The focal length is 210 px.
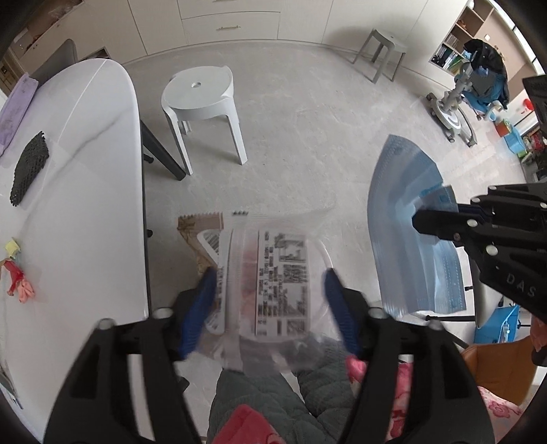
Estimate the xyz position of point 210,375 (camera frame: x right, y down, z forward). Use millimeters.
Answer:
(-267, 699, 756)

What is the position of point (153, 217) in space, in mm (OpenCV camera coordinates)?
(-563, -29, 920)

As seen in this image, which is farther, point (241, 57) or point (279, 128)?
point (241, 57)

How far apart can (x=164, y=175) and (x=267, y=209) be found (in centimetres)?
56.3

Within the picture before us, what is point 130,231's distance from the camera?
0.585 feet

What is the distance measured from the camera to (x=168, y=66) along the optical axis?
3.910 ft

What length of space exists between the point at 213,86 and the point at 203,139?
449mm

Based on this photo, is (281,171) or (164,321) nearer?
(164,321)

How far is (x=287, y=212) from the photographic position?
0.958 metres

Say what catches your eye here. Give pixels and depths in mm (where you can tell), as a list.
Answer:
- white table (85, 191)
- brown wrapper (196, 230)
- clear plastic wrapper (274, 283)
- purple pouch (14, 109)
- mask (407, 239): 126 mm
- white stool (202, 102): 591 mm

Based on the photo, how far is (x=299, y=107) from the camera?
112.0 centimetres

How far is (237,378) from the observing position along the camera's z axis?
0.390m

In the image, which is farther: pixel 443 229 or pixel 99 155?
pixel 99 155

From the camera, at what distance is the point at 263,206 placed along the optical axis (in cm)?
95.9

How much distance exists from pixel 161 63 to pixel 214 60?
0.489 meters

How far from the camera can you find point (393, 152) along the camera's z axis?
0.109 m

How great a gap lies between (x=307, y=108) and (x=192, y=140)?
699 mm

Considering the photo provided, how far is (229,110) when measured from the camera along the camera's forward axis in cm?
65.9
